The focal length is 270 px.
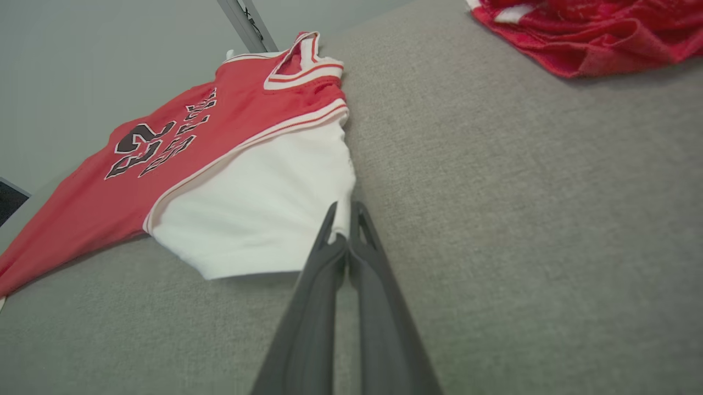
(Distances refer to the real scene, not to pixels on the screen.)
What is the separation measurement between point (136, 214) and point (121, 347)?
0.100 metres

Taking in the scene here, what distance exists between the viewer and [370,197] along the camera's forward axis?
0.476ft

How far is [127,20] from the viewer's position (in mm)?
560

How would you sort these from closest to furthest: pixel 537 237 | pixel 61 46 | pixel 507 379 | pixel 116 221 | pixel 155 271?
pixel 507 379 → pixel 537 237 → pixel 155 271 → pixel 116 221 → pixel 61 46

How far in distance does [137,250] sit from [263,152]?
0.122m

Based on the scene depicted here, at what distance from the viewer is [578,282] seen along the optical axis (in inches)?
3.69

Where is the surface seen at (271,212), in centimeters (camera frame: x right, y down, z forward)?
(-4.3, 0.9, 14.7)

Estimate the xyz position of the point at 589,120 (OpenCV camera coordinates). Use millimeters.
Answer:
(117, -36, 128)

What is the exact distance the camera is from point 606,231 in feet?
0.331

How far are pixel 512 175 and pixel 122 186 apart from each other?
31.0 cm

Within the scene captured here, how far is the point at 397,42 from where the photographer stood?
250mm

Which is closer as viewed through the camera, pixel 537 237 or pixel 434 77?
pixel 537 237

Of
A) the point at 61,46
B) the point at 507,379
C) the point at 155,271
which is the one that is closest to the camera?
the point at 507,379

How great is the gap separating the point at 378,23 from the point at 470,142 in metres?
0.246

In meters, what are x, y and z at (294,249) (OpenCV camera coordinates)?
(-0.027, 0.027, 0.131)

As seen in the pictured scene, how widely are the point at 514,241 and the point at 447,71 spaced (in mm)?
133

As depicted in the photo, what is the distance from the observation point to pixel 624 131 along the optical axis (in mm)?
119

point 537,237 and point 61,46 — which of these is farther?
point 61,46

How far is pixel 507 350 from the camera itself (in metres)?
0.088

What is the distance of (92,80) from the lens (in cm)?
63.8

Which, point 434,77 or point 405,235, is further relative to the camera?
point 434,77

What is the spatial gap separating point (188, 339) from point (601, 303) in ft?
0.580

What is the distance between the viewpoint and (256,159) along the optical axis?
0.169 metres
